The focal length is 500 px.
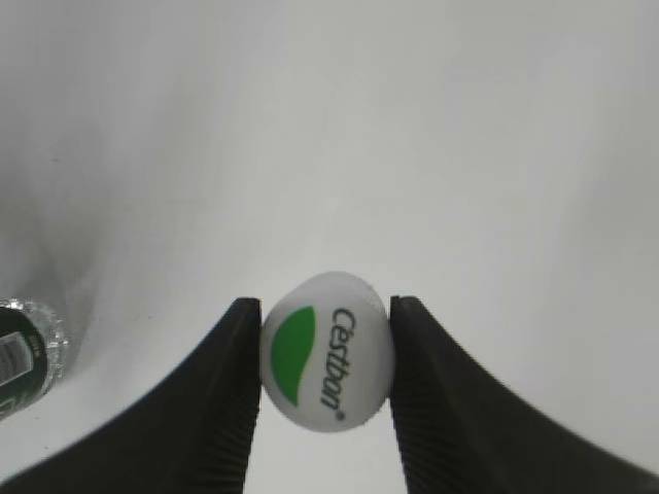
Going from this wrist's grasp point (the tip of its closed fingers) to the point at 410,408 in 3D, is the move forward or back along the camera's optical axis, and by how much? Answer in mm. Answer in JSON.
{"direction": "back", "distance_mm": 24}

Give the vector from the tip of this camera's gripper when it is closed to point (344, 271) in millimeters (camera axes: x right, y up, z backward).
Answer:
(8, 2, -150)

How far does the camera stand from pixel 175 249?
0.283 meters

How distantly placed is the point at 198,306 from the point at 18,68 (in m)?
0.169

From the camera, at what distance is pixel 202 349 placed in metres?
0.092

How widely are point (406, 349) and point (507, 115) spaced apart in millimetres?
194

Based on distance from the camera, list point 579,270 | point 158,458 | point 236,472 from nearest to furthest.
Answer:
1. point 158,458
2. point 236,472
3. point 579,270

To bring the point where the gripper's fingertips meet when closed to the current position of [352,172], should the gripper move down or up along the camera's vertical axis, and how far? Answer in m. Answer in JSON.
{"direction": "up", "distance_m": 0.055}

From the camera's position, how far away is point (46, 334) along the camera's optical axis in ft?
0.864

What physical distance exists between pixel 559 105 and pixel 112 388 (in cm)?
28.6

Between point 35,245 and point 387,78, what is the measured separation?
8.62 inches

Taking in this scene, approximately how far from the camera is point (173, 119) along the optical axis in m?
0.279

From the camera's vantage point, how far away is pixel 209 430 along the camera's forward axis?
0.072 metres

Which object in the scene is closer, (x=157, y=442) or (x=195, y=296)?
(x=157, y=442)

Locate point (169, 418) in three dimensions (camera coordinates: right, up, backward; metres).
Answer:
(-0.023, -0.027, -0.072)

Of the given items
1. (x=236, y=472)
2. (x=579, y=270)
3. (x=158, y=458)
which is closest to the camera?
(x=158, y=458)

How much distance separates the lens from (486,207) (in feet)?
0.856

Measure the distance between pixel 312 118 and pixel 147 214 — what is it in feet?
0.350

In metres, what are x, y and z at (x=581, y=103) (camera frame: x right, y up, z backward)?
(0.124, 0.062, -0.254)

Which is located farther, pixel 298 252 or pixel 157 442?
pixel 298 252

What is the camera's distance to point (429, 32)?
26.1 centimetres

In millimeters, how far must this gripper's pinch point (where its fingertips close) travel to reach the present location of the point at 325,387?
17

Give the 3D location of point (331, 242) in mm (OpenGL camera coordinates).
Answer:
(-1, -8, -272)

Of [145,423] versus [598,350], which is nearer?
[145,423]

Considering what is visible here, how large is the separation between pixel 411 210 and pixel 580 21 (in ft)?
0.409

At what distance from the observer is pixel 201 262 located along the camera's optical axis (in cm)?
28.2

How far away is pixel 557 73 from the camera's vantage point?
0.255 metres
